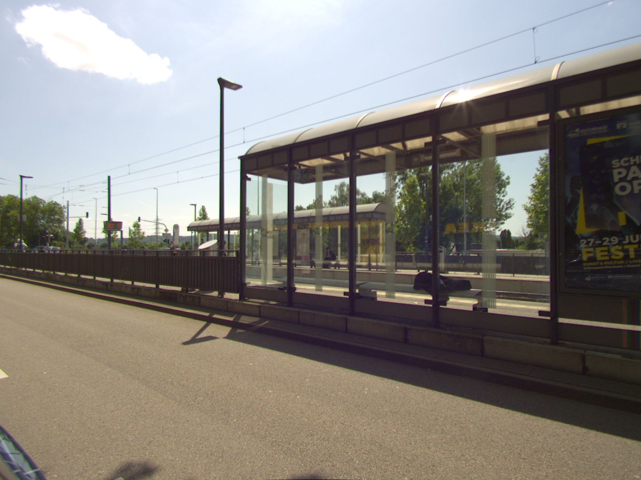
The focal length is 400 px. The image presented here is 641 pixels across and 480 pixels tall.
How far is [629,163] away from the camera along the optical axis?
13.0ft

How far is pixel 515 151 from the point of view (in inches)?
248

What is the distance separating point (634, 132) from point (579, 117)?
1.66 ft

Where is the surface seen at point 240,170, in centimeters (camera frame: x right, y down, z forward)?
(-159, -134, 790)

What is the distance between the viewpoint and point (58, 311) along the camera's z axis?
9.24m

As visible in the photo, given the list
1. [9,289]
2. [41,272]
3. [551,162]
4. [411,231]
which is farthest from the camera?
[411,231]

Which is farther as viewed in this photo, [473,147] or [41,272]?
[41,272]

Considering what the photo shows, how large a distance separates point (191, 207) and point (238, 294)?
25.8m

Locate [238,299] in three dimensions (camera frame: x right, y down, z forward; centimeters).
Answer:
(-173, 121, 841)

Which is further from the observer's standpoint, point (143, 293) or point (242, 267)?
point (143, 293)

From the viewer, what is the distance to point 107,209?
4240cm

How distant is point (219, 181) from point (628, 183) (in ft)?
23.1

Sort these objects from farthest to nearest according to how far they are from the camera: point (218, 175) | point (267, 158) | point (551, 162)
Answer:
1. point (218, 175)
2. point (267, 158)
3. point (551, 162)

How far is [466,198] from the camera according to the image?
4988 centimetres

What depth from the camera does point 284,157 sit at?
7209mm

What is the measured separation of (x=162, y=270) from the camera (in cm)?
995

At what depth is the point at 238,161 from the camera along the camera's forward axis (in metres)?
7.96

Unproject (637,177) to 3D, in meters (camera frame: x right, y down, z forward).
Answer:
(3.08, -0.59, 3.92)

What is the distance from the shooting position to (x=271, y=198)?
7.84m

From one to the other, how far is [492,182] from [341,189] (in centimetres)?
7540

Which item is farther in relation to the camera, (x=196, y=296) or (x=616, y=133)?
(x=196, y=296)

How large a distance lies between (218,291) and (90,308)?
12.5 ft

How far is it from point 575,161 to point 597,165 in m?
0.21
